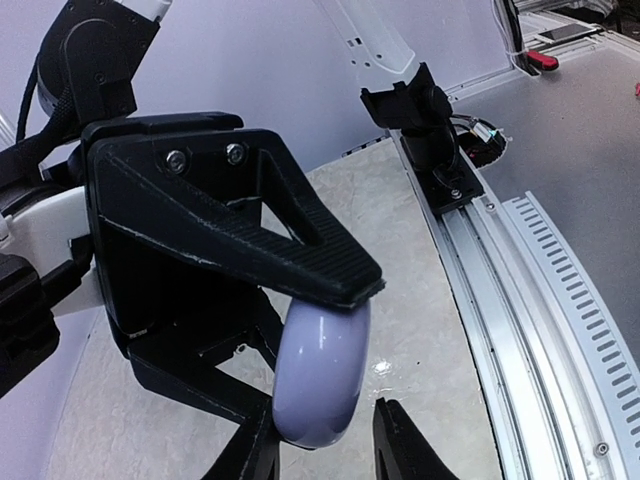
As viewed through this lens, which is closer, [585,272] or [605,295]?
[605,295]

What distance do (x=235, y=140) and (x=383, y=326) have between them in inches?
10.74

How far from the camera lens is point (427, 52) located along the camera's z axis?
552 millimetres

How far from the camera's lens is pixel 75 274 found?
0.111 metres

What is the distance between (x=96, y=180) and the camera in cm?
8.8

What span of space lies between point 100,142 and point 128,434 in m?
0.467

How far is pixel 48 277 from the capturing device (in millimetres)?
100

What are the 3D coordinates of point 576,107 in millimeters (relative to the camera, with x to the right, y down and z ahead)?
(377, -197, 401)

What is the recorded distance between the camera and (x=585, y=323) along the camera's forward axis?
0.232 metres

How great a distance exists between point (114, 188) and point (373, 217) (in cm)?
39.3

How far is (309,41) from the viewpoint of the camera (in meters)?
0.542

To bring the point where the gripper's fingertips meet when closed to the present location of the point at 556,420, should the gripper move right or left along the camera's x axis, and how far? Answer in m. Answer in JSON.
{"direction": "right", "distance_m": 0.173}

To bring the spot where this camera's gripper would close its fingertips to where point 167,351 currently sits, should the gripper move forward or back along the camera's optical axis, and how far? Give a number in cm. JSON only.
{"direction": "forward", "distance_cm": 2.3}

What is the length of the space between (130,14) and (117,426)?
1.681 feet

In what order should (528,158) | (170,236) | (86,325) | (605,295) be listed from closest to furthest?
(170,236), (605,295), (528,158), (86,325)

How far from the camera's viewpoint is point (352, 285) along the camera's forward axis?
7.5 cm

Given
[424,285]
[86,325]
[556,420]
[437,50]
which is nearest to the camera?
[556,420]

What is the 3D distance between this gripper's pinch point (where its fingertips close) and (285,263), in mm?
50

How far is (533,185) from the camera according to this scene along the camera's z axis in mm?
357

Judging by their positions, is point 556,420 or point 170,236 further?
point 556,420

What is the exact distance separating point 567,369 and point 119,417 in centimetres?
55.6

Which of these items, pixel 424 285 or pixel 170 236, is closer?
pixel 170 236

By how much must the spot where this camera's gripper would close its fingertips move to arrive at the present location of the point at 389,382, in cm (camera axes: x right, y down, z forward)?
(6.0, 7.5, 20.0)

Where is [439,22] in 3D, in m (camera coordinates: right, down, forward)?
(0.207, -0.382, 0.514)

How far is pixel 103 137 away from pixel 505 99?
57.9cm

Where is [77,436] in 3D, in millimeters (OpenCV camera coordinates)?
(-409, 329, 430)

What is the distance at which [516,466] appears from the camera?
0.191 metres
